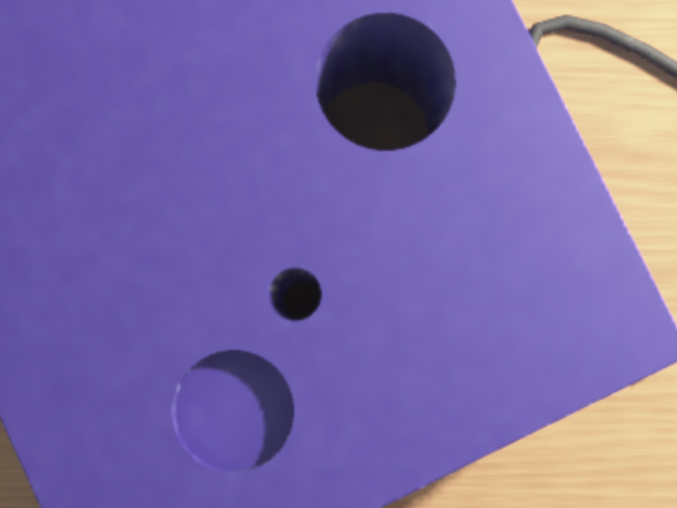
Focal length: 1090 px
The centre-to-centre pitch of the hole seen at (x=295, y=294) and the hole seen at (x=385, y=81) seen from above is 5.5 centimetres.
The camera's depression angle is 86 deg.
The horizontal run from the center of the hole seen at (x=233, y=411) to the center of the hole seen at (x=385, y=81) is 8.6 centimetres.
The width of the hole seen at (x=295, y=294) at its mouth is 1.3 centimetres.
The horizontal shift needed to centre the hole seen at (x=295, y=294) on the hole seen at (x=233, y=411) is 3.1 centimetres.
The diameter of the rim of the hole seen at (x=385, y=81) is 3.4 centimetres.
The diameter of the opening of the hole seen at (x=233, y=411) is 2.8 centimetres.
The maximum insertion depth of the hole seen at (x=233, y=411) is 0.5 centimetres.
